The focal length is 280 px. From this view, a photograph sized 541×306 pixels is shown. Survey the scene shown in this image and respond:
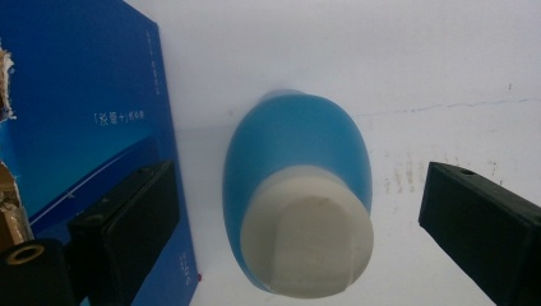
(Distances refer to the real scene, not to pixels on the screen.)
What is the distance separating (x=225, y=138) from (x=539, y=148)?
31.8 centimetres

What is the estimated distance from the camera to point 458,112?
27.2 cm

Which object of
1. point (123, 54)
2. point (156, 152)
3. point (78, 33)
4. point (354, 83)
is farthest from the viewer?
point (354, 83)

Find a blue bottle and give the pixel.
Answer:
[294, 134]

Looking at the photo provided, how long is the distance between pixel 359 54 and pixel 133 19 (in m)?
0.20

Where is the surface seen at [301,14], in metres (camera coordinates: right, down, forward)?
(0.029, -0.128, 0.254)

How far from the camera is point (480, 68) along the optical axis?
0.26 metres

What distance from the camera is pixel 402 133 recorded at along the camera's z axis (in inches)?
10.87

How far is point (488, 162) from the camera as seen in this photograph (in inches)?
11.13

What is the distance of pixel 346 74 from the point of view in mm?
265

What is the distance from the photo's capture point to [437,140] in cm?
27.8

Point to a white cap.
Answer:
(306,245)

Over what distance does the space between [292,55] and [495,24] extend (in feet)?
0.63

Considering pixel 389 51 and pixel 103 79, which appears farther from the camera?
pixel 389 51

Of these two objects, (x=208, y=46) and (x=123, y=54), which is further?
(x=208, y=46)

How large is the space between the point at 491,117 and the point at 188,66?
302 millimetres

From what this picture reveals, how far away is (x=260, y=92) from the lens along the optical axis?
0.877 ft

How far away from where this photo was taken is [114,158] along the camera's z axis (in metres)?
0.17

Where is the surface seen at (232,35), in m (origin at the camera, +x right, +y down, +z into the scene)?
(-0.035, -0.110, 0.257)
